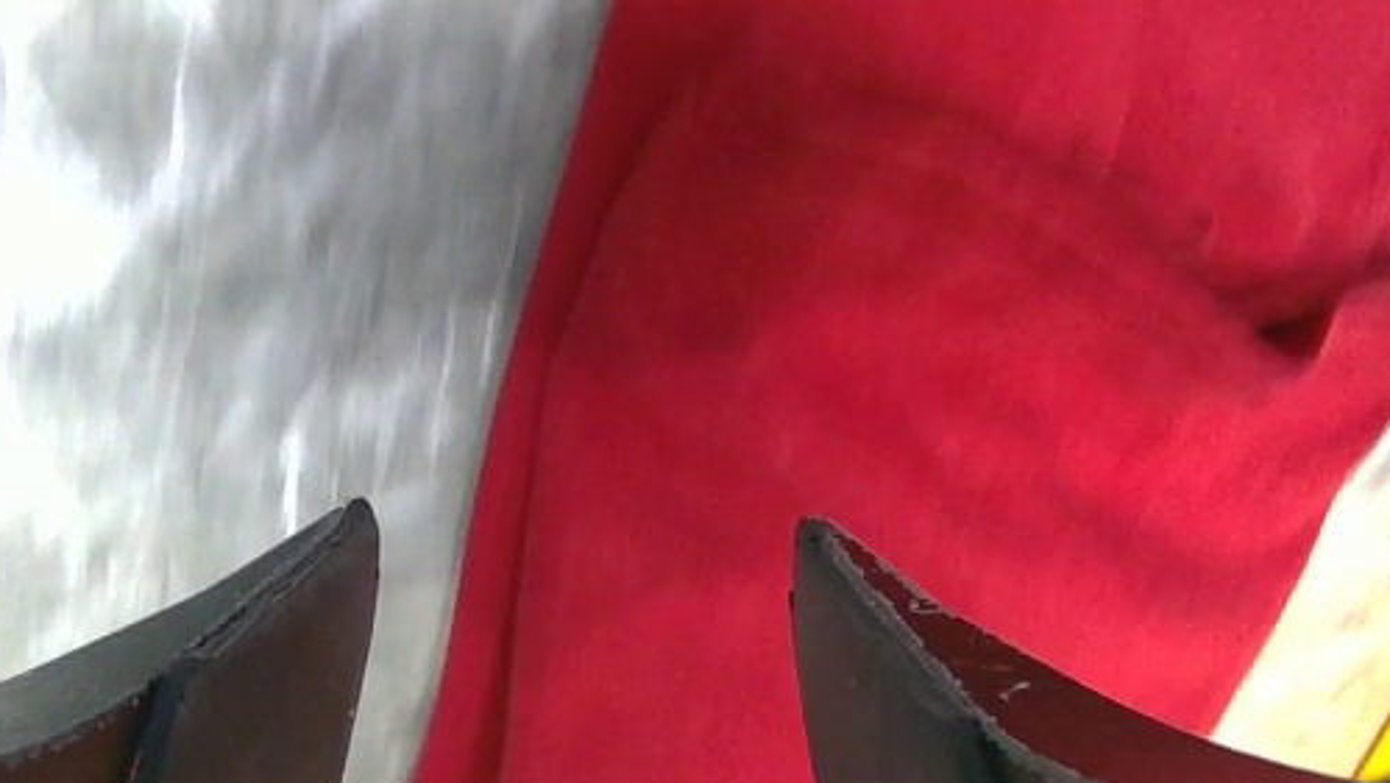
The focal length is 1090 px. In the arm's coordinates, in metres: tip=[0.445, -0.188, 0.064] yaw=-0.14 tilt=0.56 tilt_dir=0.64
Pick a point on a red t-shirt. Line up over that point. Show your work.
Red t-shirt: pixel (940, 291)
Going straight down, the gripper lands at: (480, 387)
Error right in the picture ≈ 0.082 m
Error up in the picture ≈ 0.011 m
Picture right, in the arm's axes = (cos(yaw), sin(yaw)) = (cos(-0.14), sin(-0.14)) = (0.990, -0.140)
Picture up, in the arm's axes = (-sin(yaw), cos(yaw)) = (0.140, 0.990)
Move = error right × picture right + error up × picture up = 0.082 × (0.990, -0.140) + 0.011 × (0.140, 0.990) = (0.083, -0.001) m
Target = tip + move = (0.445, -0.188) + (0.083, -0.001) = (0.528, -0.189) m
Length of the move = √(0.083² + (-0.001)²) = 0.083 m
Lined up already (within 0.02 m)? 0.083 ≥ 0.02, so no
